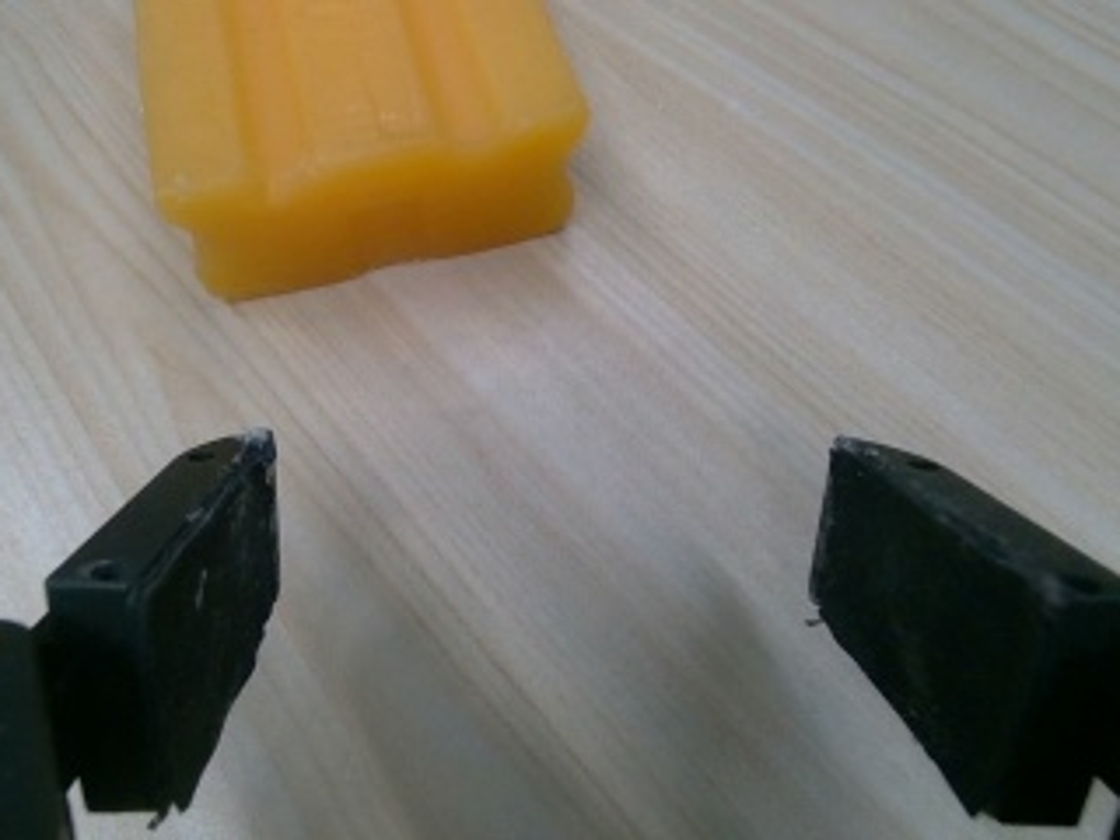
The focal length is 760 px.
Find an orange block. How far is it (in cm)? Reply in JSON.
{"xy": [365, 124], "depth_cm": 12.3}
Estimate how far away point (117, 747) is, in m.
0.065
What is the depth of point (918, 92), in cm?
15.9
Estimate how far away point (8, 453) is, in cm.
13.2
